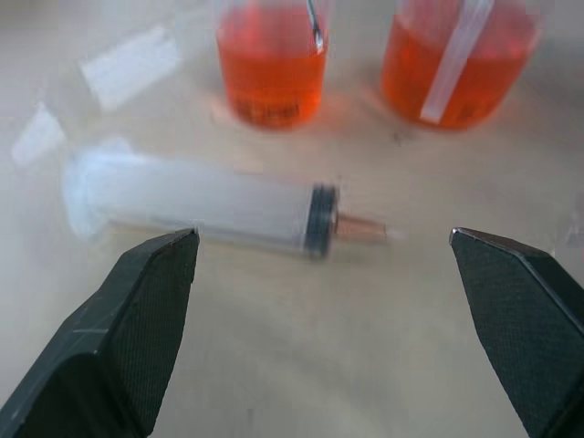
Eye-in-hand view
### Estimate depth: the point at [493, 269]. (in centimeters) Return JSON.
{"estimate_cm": 8.1}

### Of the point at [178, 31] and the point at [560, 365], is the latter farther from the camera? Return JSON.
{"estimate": false}

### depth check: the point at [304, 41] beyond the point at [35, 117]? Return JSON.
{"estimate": false}

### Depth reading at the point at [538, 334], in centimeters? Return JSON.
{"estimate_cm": 6.5}

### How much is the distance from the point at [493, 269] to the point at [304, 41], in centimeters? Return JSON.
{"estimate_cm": 16.8}

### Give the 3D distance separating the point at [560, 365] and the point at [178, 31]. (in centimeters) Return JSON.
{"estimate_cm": 32.1}

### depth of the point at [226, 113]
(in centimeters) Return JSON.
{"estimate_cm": 24.1}

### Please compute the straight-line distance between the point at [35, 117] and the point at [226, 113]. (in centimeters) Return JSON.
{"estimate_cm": 12.4}

